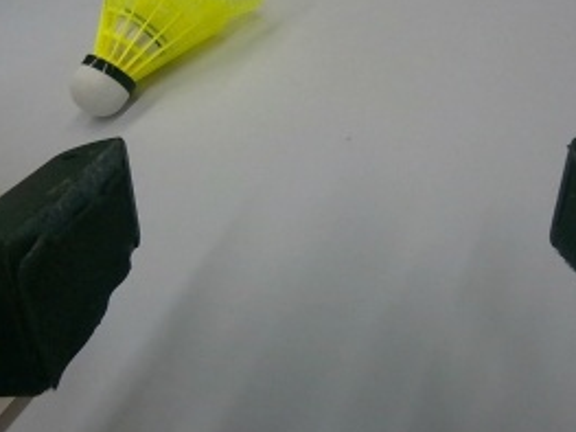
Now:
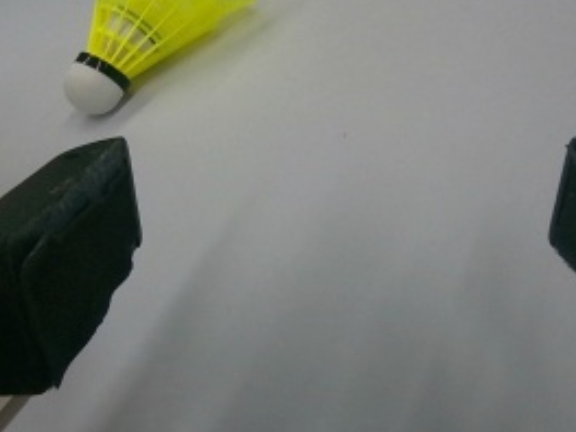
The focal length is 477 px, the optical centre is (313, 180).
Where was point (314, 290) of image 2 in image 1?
[316, 292]
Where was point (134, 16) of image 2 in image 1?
[141, 19]
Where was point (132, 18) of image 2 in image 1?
[139, 21]
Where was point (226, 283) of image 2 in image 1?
[229, 284]
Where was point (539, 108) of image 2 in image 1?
[542, 113]
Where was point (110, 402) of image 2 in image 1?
[112, 401]
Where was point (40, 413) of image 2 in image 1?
[43, 413]
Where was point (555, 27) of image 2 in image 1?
[558, 33]
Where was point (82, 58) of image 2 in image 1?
[88, 60]
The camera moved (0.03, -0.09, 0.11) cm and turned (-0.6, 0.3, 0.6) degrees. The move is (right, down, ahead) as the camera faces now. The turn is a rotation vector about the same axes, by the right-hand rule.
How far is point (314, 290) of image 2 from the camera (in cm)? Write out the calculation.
Same point in image 1: (316, 292)
Lens distortion: small
Corrected for the turn = (316, 292) rotated by (0.6, -0.3, -0.6) degrees = (315, 287)
Parallax in y = 287 − 290 = -3 px, too small to triangulate
Estimated depth ≈ 14.9 cm
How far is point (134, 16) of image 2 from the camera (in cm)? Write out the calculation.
Same point in image 1: (141, 19)
Lens distortion: small
Corrected for the turn = (141, 19) rotated by (0.6, -0.3, -0.6) degrees = (136, 15)
Parallax in x = 136 − 134 = 2 px, too small to triangulate
Estimated depth ≈ 22.6 cm
